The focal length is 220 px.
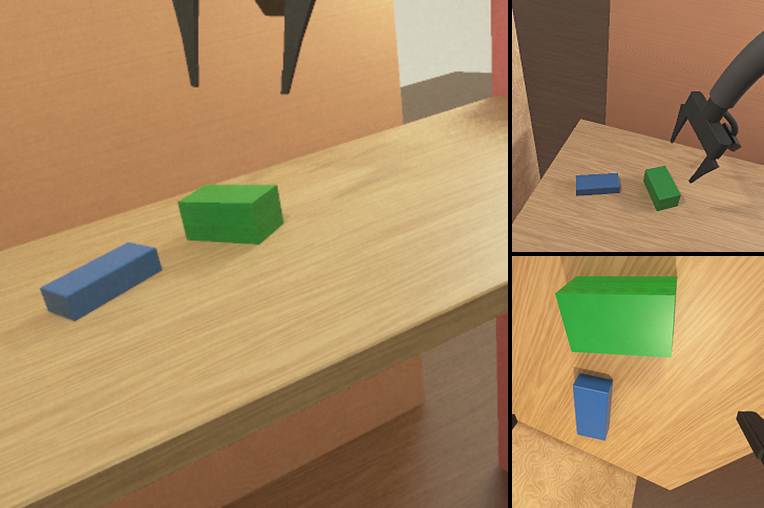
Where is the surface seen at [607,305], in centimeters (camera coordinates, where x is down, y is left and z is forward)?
(-6.4, 2.5, 18.8)

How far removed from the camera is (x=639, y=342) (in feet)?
0.68

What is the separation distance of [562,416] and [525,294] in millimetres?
209

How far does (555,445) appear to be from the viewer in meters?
0.63

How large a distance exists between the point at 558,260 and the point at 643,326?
0.11m

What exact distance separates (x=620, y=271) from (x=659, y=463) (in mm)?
347

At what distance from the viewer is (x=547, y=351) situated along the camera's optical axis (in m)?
0.29

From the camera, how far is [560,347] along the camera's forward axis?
0.943 feet

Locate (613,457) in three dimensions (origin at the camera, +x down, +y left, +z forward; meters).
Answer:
(0.151, 0.049, 0.448)

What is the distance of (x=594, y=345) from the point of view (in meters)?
0.22

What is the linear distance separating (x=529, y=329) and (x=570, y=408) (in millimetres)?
145

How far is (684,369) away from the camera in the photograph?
0.910 feet

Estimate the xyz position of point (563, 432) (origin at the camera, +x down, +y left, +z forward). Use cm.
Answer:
(9.5, 14.0, 41.9)

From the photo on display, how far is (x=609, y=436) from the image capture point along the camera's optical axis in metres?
0.40

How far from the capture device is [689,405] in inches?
12.49

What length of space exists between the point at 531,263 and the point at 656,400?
22.0 cm

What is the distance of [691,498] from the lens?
2566 mm
